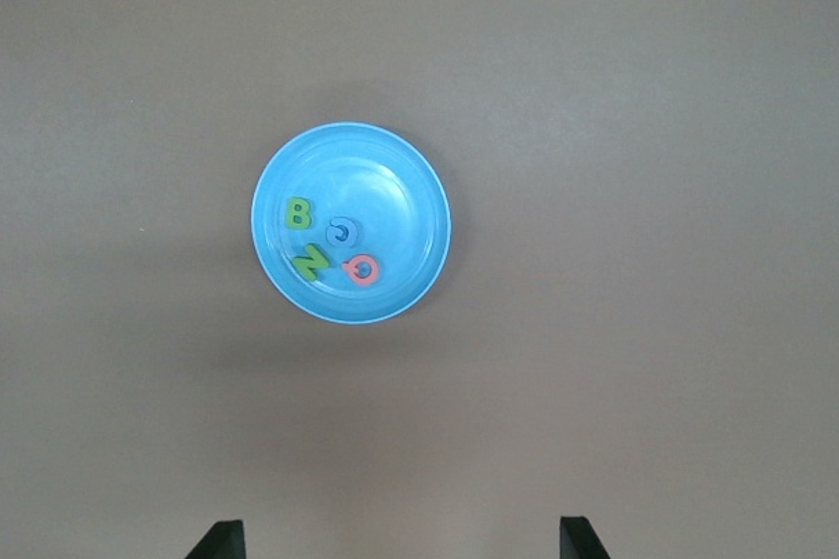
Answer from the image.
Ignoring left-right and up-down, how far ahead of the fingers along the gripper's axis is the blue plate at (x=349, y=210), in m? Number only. 0.402
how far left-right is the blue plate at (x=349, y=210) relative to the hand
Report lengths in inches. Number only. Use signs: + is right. -3.0
